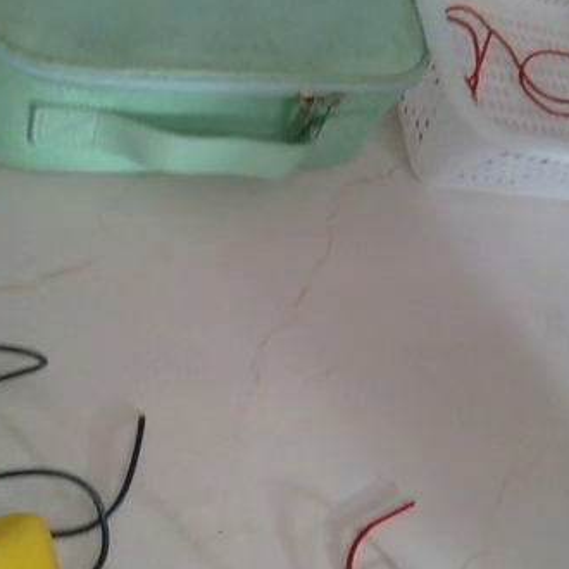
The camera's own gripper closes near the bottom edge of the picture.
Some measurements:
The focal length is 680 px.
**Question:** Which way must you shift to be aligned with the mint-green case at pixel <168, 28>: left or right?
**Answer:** Left.

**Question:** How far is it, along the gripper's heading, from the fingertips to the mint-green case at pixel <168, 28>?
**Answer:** 0.28 meters.

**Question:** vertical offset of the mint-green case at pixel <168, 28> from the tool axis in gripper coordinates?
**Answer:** 0.05 meters up.

